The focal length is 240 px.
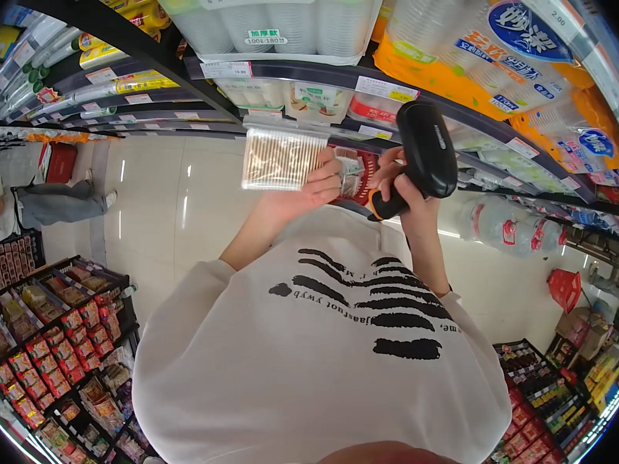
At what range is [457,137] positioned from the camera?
506 millimetres

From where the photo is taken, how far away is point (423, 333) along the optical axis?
212 mm

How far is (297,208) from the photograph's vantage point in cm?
33.6

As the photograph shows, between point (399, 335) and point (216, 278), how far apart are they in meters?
0.261

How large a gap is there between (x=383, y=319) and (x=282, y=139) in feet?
0.783

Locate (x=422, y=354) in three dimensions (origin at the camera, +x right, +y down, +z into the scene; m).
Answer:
(0.114, 0.123, 0.195)

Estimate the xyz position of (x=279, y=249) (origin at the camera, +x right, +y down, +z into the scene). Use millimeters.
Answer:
(-44, 25, 341)

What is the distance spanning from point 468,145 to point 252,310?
64.3 centimetres

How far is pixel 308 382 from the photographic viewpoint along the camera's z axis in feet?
0.547

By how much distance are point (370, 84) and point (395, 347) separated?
363 millimetres

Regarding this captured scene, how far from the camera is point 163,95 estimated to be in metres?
0.469

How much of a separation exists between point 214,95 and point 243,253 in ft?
1.293

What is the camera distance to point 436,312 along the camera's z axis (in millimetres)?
235

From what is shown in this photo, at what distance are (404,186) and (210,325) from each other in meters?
0.238

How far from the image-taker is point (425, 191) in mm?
218

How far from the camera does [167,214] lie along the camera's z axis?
1.339 m

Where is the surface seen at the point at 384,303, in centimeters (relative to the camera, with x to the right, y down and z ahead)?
(8.6, 8.3, 25.6)

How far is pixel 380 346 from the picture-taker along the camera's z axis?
213mm
